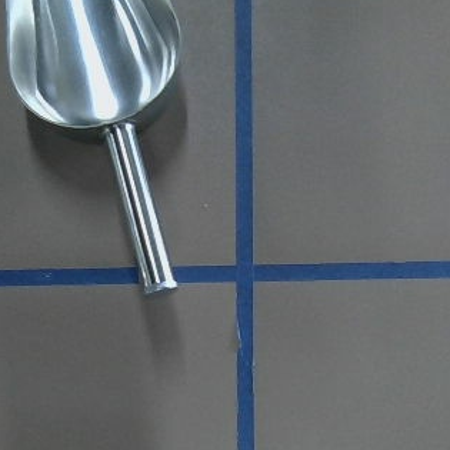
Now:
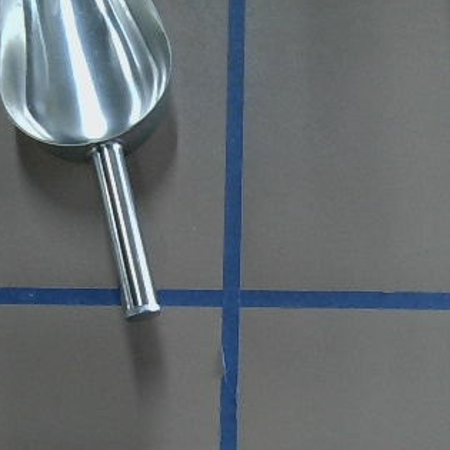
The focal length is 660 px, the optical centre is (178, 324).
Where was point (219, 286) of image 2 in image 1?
[232, 261]
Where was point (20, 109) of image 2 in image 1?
[32, 92]
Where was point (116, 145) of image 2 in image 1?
[128, 125]
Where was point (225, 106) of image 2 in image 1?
[233, 83]
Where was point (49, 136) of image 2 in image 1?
[61, 118]
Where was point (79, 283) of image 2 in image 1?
[95, 263]
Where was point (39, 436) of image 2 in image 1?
[61, 414]
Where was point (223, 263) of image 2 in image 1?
[236, 239]
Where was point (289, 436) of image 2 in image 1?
[305, 406]
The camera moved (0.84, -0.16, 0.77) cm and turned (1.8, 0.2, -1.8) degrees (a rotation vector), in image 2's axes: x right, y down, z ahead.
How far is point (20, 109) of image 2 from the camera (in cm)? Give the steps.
Same point in image 1: (32, 92)
Lens distortion: small
With the camera's turn undone = (32, 92) rotated by (-1.8, -0.2, 1.8) degrees = (38, 110)
Shift in x = 38 - 20 = 18 px
Pixels from centre = 38 - 178 = -140 px
Depth = (focal length * move right - pixels from centre * move ahead) / shift = (660 * 0.84 - (-140) * 0.77) / 18 = (554.4 - (-107.8)) / 18 = 662.2 / 18 = 36.8 cm
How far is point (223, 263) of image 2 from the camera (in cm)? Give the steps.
Same point in image 1: (236, 239)
Lens distortion: small
With the camera's turn undone = (236, 239) rotated by (-1.8, -0.2, 1.8) degrees = (236, 262)
Shift in x = 236 - 223 = 13 px
Pixels from centre = 236 - 178 = 58 px
Depth = (focal length * move right - pixels from centre * move ahead) / shift = (660 * 0.84 - 58 * 0.77) / 13 = (554.4 - 44.66) / 13 = 509.74 / 13 = 39.2 cm
